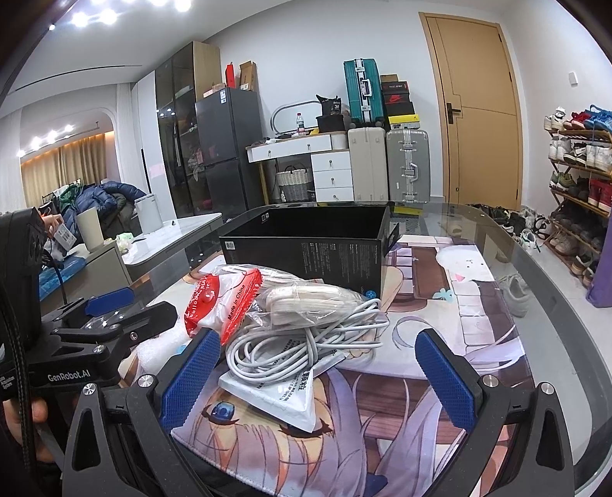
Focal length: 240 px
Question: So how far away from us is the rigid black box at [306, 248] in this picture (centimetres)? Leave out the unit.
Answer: 22.2

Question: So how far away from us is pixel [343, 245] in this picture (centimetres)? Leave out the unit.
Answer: 20.6

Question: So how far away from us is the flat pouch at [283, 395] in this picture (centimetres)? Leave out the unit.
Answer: 13.4

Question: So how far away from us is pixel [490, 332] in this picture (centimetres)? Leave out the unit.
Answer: 15.6

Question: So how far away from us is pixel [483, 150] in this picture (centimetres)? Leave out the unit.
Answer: 170.9

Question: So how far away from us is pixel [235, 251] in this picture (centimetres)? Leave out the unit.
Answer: 26.0

